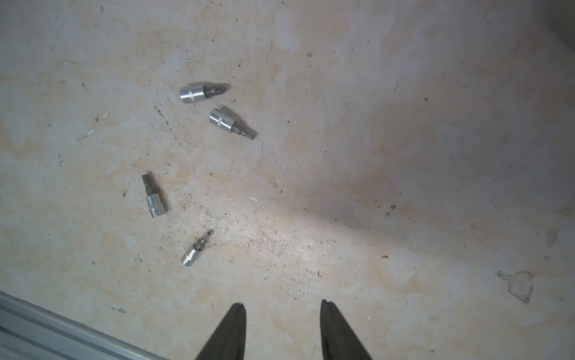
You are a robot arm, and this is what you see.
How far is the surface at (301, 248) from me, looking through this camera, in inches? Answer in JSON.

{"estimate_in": 6.4}

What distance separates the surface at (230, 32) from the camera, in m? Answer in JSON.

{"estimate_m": 0.141}

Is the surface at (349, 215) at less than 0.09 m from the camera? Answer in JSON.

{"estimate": false}

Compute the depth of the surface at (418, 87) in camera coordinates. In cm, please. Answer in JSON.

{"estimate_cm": 12.9}

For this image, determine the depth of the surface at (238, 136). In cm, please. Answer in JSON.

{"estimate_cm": 15.4}

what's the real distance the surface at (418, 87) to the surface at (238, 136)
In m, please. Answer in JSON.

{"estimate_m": 0.126}

